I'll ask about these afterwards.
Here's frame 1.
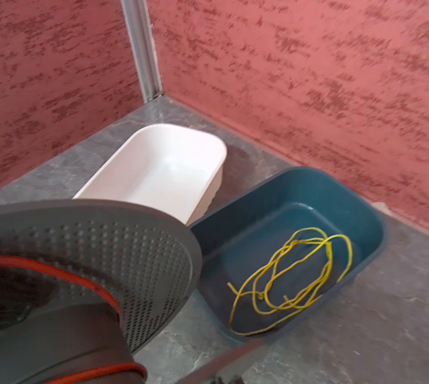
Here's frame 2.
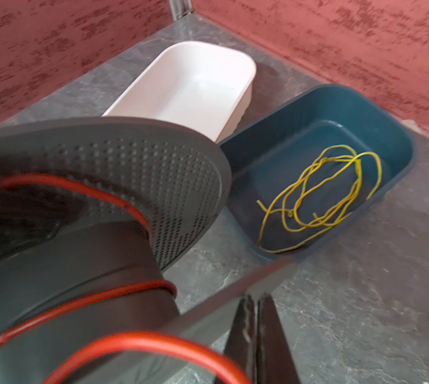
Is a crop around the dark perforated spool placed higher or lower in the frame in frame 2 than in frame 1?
Higher.
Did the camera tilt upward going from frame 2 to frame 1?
Yes.
